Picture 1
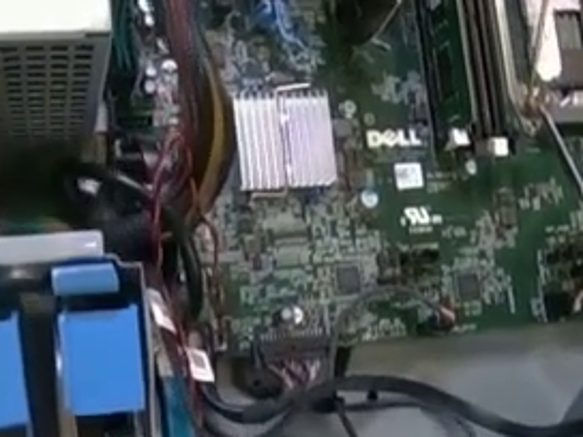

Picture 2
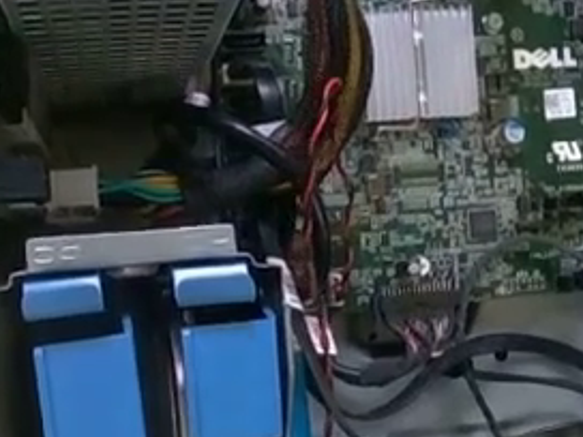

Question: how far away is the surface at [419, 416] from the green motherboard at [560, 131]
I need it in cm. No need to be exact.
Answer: They're about 13 centimetres apart.

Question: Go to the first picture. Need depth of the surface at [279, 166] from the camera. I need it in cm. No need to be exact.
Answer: 38 centimetres, roughly.

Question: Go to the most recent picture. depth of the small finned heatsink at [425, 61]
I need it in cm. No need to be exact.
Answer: Around 33 centimetres.

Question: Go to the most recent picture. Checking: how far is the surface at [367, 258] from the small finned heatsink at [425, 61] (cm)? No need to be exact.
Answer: Approximately 8 centimetres.

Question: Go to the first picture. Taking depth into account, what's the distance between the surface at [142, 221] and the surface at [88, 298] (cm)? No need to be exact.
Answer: Just about 8 centimetres.

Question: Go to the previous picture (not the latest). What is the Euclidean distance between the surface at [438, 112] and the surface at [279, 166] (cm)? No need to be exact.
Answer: ~8 centimetres

